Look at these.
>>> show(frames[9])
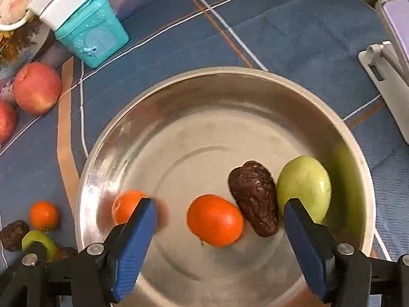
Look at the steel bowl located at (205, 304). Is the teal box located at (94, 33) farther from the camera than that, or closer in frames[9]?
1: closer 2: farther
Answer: 2
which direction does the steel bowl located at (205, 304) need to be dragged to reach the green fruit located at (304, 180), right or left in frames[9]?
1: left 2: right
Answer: 2
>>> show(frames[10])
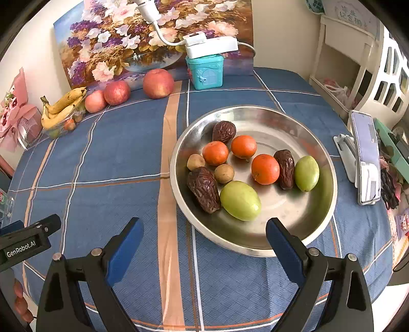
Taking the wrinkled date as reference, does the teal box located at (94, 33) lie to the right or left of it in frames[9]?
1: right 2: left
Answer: 2
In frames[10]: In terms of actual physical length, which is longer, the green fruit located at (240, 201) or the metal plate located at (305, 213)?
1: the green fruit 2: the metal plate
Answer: 2
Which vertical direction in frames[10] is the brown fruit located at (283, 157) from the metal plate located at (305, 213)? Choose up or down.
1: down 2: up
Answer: 2
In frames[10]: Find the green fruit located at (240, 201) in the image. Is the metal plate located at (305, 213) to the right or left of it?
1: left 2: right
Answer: 2
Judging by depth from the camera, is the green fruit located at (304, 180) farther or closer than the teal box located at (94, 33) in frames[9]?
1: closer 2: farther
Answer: 1
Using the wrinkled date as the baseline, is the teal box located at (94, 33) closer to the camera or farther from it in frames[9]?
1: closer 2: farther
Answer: 2
